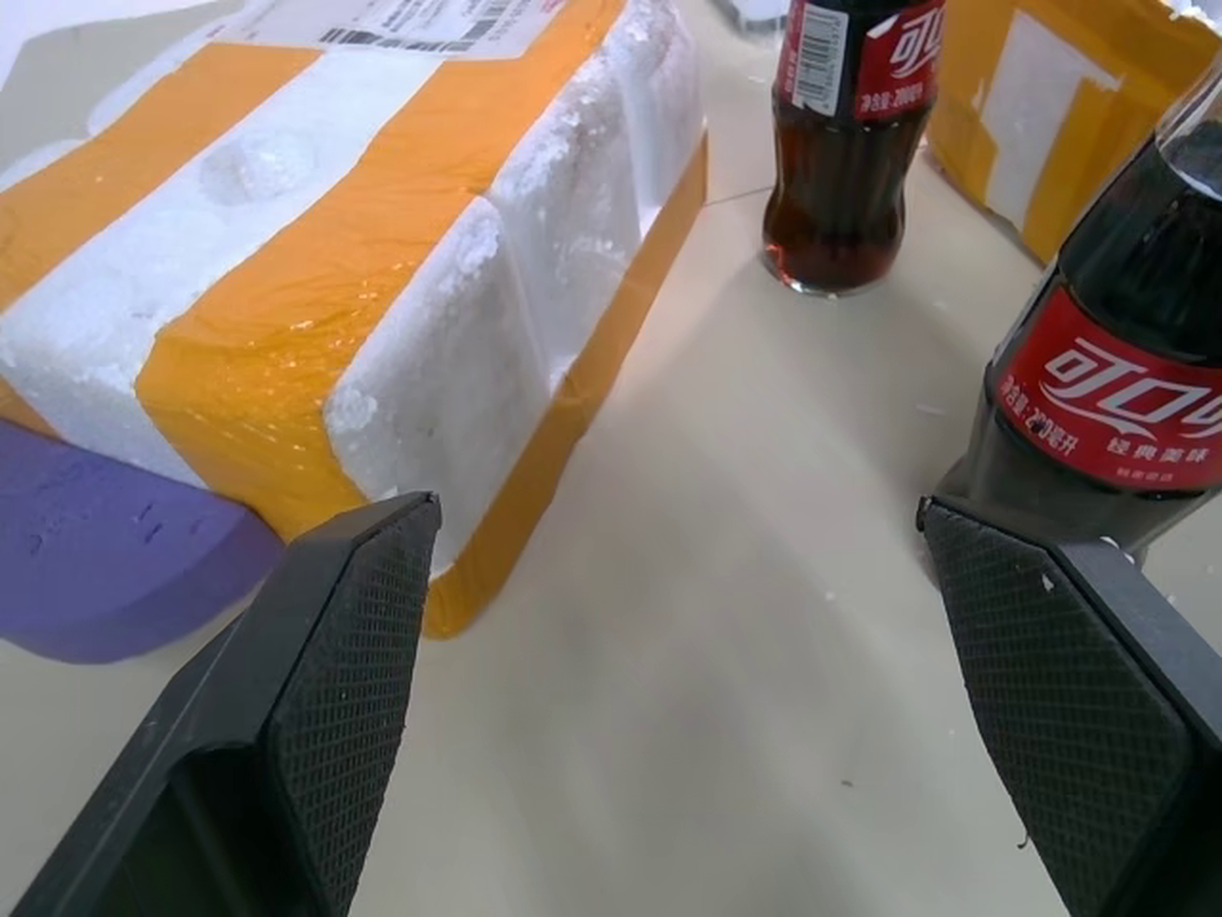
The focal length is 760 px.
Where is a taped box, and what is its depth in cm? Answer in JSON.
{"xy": [340, 262], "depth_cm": 18.2}
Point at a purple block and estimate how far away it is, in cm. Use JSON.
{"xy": [121, 558], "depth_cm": 19.0}
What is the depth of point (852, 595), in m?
0.22
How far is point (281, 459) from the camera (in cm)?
17.3
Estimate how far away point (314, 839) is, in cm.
6.3
